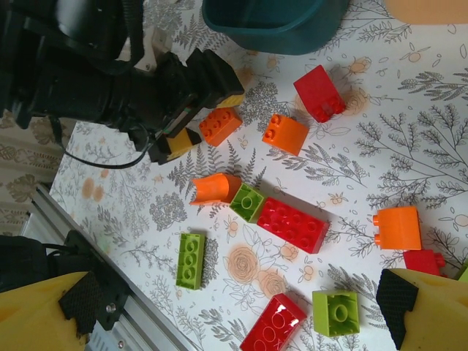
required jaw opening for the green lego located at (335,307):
0.037 metres
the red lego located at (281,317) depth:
0.256 metres
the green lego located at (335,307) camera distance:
0.229 metres
